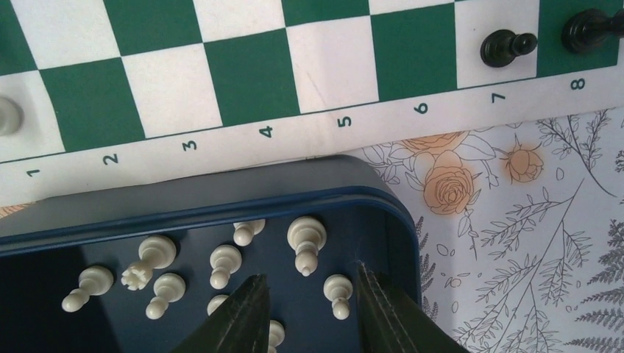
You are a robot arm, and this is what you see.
(1) how far away is the point at (487, 207) from the blue tray at (221, 209)
Use cm. Digits only.
Solution: 13.6
(2) Need to know the nearer one: the blue tray at (221, 209) or the point at (419, 34).
Solution: blue tray at (221, 209)
(3) Taking depth into account, what's the distance between the point at (419, 34) and the point at (154, 117)? Use cm. Digits only.
Solution: 12.5
(4) Is it the case that the point at (211, 196) lies farther from the camera than the point at (219, 282)?
Solution: No
(5) Distance of the point at (154, 117) from the lens? Use cm. Digits only.
Solution: 14.5
(6) I want to know how far the point at (426, 193) is from the camera. Use cm. Digits only.
Solution: 16.2
